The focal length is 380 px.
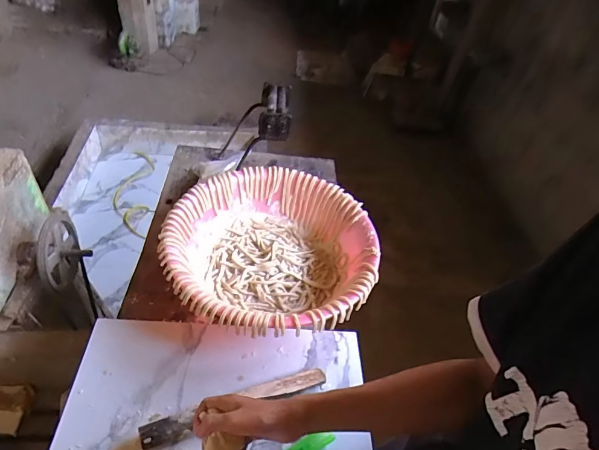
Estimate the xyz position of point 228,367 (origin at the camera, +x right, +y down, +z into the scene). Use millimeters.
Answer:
(-128, 254, 656)

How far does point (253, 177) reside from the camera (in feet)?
2.934

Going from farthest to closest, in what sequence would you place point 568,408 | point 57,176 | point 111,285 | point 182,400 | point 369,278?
point 57,176, point 111,285, point 369,278, point 182,400, point 568,408

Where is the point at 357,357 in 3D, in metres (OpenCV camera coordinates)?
(0.104, 0.245, 0.696)

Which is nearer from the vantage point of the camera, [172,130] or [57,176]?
[57,176]

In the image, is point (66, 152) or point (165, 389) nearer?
point (165, 389)

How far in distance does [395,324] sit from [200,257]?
133.5 cm

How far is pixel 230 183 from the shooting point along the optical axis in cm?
87.6

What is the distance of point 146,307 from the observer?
2.410 feet

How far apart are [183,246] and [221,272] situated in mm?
110

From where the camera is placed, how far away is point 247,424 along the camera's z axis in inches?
17.50

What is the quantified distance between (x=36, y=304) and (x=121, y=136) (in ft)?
5.580

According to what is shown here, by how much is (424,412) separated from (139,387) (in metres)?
0.451

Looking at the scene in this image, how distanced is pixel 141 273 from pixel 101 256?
114.9 centimetres

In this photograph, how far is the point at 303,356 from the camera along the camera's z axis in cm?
69.1

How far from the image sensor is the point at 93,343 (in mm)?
642

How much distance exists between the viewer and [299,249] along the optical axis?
2.868ft

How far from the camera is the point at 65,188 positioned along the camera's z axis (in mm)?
1939

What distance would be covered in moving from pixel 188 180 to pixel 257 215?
0.798ft

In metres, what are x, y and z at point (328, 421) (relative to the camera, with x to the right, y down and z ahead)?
(0.034, 0.237, 0.448)

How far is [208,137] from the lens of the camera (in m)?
2.454

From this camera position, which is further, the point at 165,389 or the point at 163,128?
the point at 163,128

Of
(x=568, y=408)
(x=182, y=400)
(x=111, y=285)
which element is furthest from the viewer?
(x=111, y=285)
